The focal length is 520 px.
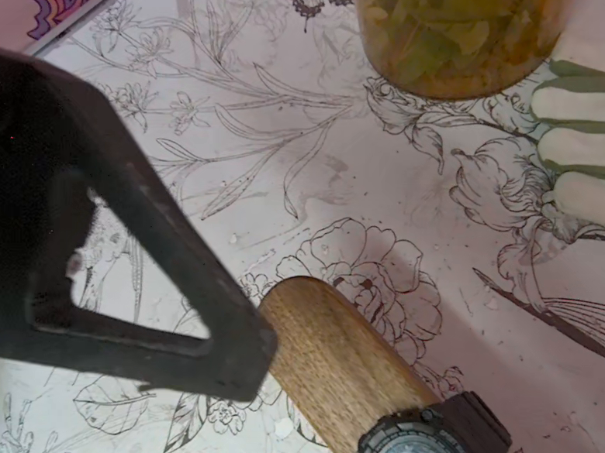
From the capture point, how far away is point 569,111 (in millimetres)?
350

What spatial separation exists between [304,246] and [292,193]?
0.135ft

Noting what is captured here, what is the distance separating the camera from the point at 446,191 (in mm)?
355

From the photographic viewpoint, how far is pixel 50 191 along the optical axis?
11.9 centimetres

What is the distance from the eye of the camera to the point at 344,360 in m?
0.234

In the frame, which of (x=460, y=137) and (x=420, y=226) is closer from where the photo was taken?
(x=420, y=226)

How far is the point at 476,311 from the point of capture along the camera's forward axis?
1.039ft

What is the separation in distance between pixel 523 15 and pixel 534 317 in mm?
167

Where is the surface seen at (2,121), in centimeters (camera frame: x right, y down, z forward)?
(-6.7, -2.1, 11.7)

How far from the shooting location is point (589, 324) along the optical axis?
0.987 ft

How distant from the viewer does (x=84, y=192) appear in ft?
0.419

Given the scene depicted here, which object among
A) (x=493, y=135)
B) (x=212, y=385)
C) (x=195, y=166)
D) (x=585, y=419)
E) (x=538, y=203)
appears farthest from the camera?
(x=195, y=166)

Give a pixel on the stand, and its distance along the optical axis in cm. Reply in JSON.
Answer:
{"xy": [357, 363], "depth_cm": 23.1}

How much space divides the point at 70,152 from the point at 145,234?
2.4 cm

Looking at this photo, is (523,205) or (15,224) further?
(523,205)

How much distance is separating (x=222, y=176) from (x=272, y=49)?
0.112 meters

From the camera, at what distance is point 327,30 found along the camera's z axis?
0.435 meters

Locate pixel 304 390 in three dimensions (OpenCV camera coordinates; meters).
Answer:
(0.000, 0.071, 0.236)
